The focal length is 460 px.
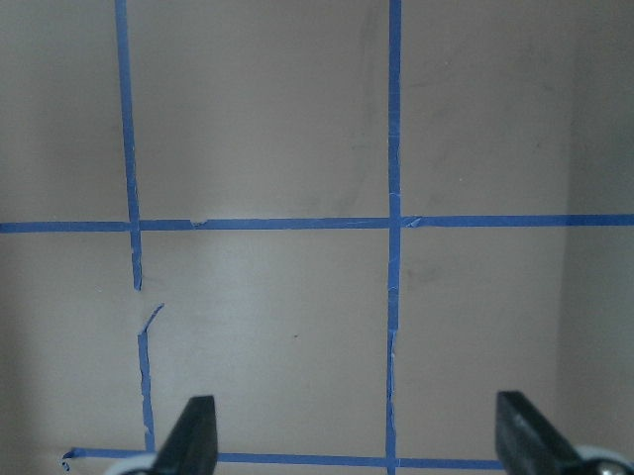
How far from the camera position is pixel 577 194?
406 millimetres

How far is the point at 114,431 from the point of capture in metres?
0.476

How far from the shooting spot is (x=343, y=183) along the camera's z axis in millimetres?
419

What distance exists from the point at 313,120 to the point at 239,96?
0.070 m

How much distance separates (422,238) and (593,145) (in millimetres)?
167

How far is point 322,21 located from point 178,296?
28.6 cm

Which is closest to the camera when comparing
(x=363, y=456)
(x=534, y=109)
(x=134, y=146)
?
(x=534, y=109)

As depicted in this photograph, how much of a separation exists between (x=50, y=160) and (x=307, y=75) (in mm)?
257

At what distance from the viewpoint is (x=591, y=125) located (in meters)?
0.396

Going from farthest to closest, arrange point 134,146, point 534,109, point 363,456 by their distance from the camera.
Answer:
point 363,456, point 134,146, point 534,109

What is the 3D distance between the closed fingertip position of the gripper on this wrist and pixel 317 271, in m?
0.275

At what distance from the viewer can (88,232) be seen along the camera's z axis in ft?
1.458

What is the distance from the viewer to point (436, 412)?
1.465 feet

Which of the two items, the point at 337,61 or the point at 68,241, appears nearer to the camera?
the point at 337,61

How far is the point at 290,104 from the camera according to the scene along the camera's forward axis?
412 mm

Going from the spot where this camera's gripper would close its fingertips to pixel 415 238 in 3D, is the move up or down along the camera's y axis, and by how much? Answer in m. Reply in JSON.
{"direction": "up", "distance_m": 0.056}

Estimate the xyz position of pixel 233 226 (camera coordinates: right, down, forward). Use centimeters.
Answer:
(-8.1, -1.1, 43.3)

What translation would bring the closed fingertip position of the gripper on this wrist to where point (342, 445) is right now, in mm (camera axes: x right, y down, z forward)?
(11, 150, 299)

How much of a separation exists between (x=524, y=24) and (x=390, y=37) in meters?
0.112

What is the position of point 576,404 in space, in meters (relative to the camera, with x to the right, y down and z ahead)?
(0.244, 0.158, 0.435)

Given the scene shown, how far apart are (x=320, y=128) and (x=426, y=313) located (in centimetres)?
19.7

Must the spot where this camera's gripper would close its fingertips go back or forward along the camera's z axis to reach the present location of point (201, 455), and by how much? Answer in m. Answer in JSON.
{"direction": "back", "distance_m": 0.032}

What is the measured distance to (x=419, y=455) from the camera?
455 millimetres

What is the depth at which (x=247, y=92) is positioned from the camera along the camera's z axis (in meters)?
0.413

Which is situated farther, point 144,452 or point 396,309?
point 144,452

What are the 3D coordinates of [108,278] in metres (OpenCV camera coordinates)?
(-0.206, 0.040, 0.450)

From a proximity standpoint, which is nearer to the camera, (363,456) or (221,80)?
(221,80)
